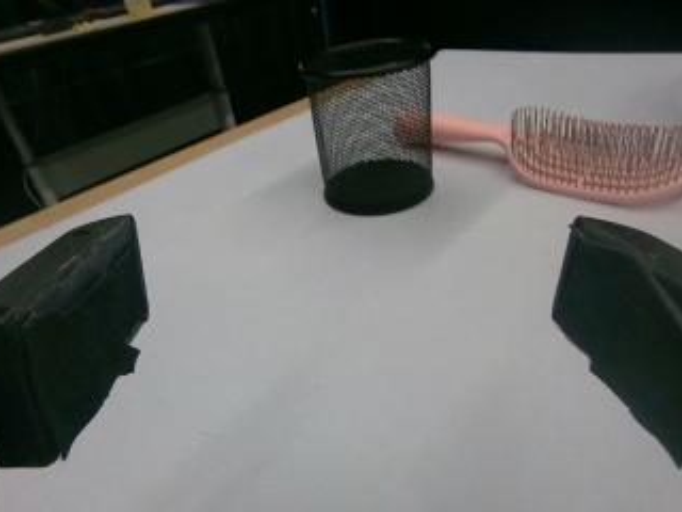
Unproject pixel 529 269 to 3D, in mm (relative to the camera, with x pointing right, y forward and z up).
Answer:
(104, 260, -8)

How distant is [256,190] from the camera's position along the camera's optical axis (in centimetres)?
39.0

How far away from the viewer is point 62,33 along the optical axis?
3.758 feet

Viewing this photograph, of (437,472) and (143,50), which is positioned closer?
(437,472)

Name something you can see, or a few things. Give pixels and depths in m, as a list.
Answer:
- cup (365, 126): 0.302 m
- brush (604, 154): 0.317 m

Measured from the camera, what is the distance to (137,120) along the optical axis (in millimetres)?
1748

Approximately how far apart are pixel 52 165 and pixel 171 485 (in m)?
1.674

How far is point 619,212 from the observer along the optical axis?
298mm

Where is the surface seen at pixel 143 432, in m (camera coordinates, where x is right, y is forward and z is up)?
(-0.086, 0.197, -0.077)

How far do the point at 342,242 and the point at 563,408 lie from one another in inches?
6.47

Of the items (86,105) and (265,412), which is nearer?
(265,412)

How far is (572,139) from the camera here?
33.3 cm

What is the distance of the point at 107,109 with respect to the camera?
1680 mm

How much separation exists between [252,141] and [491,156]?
24.8 cm

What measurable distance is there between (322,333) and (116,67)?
1.790m

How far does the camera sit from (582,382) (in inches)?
7.68

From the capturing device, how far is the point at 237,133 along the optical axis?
0.586 meters
